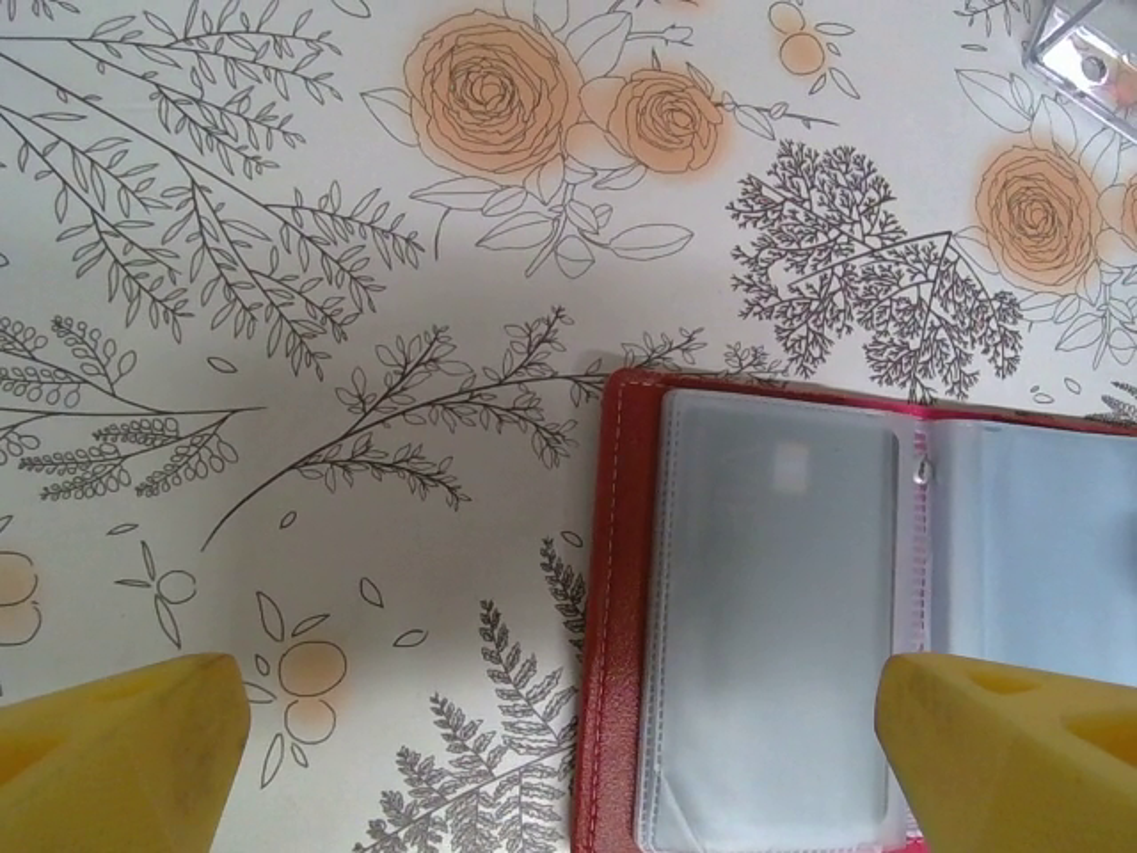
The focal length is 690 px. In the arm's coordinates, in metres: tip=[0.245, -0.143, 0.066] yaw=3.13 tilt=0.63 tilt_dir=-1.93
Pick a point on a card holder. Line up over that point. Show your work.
Card holder: at (764, 605)
Where the gripper would land: (525, 624)
Gap right in the image ≈ 0.052 m
Gap up in the image ≈ 0.003 m
Image right, in the arm's axes = (cos(yaw), sin(yaw)) = (cos(3.13), sin(3.13)) = (-1.000, 0.012)
Image up, in the arm's axes = (-sin(yaw), cos(yaw)) = (-0.012, -1.000)
Move = gap right × image right + gap up × image up = 0.052 × (-1.000, 0.012) + 0.003 × (-0.012, -1.000) = (-0.052, -0.002) m
New position = tip + move = (0.245, -0.143) + (-0.052, -0.002) = (0.193, -0.145) m
Distance to move = √((-0.052)² + (-0.002)²) = 0.052 m
Lined up before moving (within 0.02 m)? 0.052 ≥ 0.02, so no
